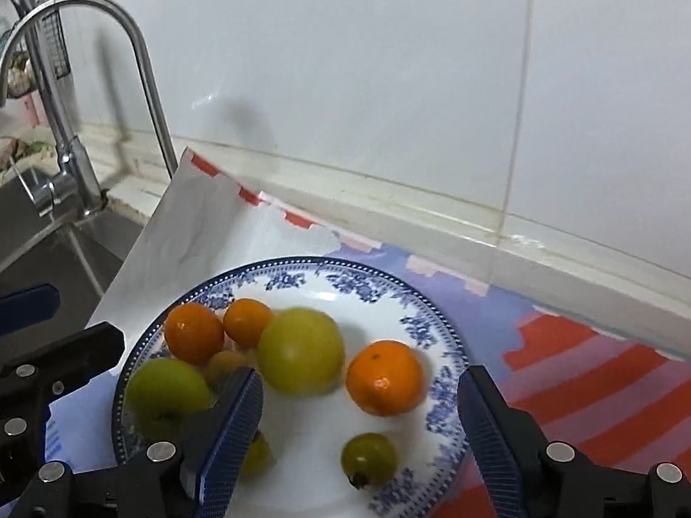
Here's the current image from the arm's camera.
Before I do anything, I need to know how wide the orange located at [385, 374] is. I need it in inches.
1.6 inches
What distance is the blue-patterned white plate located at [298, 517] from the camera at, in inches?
6.6 inches
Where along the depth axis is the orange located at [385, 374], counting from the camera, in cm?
20.0 centimeters
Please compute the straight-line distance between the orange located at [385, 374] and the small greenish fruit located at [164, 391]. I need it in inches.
4.5 inches
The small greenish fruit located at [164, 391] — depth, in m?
0.183 meters
